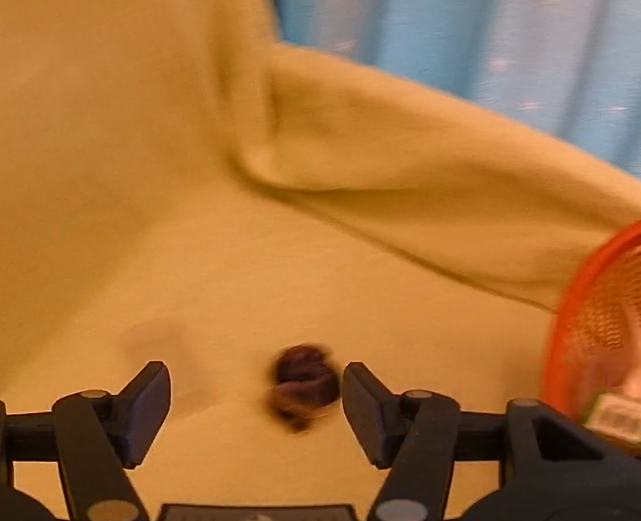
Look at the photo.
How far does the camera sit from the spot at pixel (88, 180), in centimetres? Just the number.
33.1
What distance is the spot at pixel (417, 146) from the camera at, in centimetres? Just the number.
45.8
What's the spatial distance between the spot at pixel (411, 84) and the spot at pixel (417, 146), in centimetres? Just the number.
6.5
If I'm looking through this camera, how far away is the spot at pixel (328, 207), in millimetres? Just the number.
539
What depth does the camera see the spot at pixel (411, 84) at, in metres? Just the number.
0.459
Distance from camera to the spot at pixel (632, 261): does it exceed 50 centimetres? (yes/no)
No
